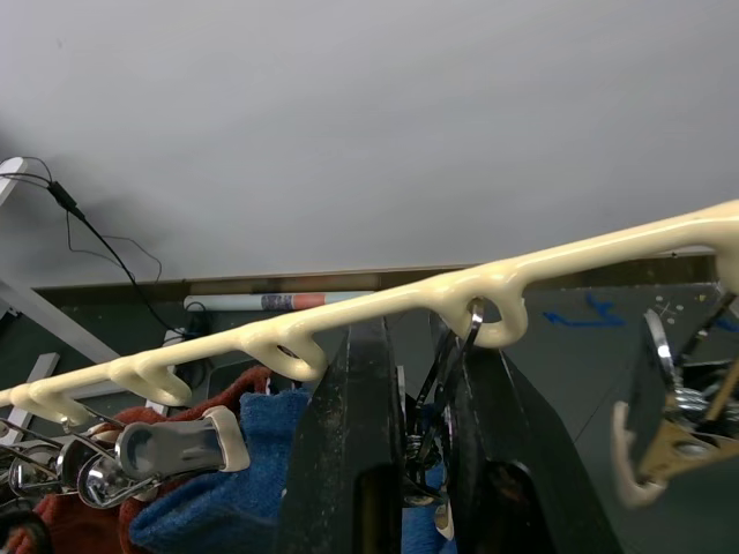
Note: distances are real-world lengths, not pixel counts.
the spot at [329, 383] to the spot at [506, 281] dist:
32 mm
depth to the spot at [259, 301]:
1173 mm
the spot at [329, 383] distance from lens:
73 mm
